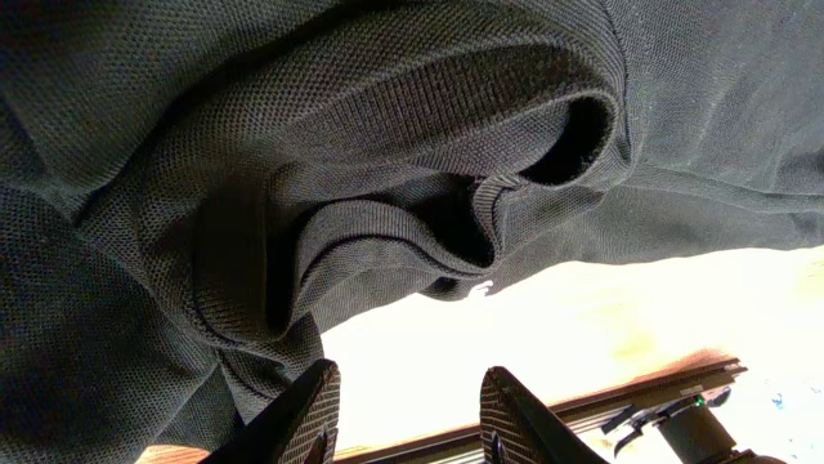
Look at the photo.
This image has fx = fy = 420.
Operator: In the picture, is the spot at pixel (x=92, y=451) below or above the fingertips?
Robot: below
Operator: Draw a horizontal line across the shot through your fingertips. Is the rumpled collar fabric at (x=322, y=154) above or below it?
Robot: above
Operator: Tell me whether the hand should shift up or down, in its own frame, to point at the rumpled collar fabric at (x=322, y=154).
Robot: up
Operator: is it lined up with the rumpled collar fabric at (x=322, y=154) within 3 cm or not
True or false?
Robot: false
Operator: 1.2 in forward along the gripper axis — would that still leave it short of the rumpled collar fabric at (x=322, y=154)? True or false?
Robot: false
